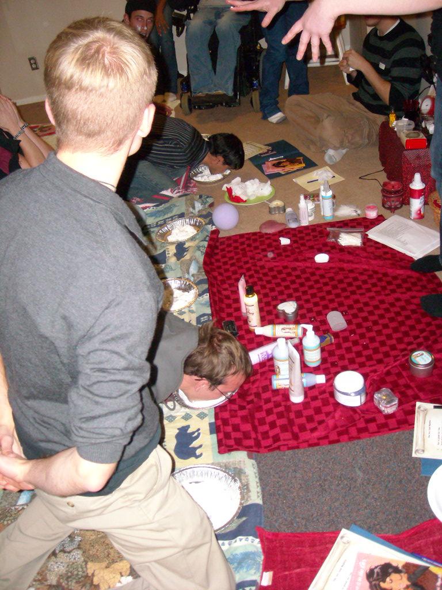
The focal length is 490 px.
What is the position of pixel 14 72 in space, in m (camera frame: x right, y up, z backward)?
(-2.17, 2.33, -5.15)

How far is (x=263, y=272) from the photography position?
233 centimetres

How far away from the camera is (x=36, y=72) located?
5.19 metres

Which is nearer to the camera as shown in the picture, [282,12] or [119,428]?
[119,428]

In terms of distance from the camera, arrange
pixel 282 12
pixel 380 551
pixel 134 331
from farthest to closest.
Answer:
pixel 282 12 > pixel 380 551 > pixel 134 331

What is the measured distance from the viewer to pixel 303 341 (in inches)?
71.8

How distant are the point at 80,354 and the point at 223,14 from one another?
3938 mm

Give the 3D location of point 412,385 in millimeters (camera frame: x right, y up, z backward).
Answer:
(678, -318, -1731)

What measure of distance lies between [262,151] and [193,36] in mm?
1280

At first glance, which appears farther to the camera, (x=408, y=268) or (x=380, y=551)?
(x=408, y=268)

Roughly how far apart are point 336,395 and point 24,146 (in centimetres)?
196

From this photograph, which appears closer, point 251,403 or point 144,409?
point 144,409

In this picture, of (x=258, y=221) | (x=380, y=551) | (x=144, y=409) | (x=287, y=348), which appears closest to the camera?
(x=144, y=409)

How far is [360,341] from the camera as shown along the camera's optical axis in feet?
6.31

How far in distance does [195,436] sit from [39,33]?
4.84 metres

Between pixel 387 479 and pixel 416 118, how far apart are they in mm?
1948

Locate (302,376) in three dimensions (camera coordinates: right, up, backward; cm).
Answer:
(30, -30, -178)

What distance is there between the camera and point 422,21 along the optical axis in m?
3.07

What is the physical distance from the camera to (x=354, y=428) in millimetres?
1652

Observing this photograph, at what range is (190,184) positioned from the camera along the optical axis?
123 inches

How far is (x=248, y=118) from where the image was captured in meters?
4.03

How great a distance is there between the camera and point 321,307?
210cm

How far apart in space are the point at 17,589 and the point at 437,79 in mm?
2056
